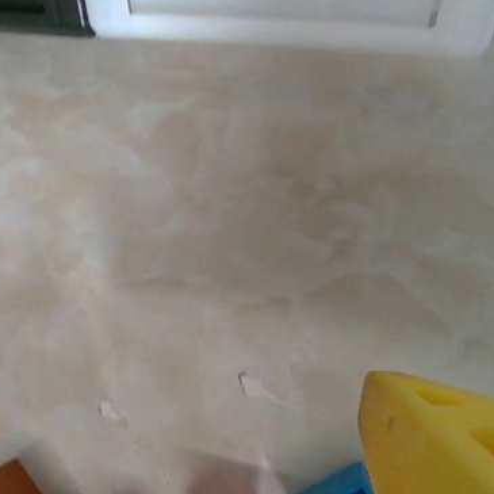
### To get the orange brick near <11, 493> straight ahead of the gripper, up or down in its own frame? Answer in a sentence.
You'd move down.

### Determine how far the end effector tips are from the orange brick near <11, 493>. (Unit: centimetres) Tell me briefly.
11.9 cm.

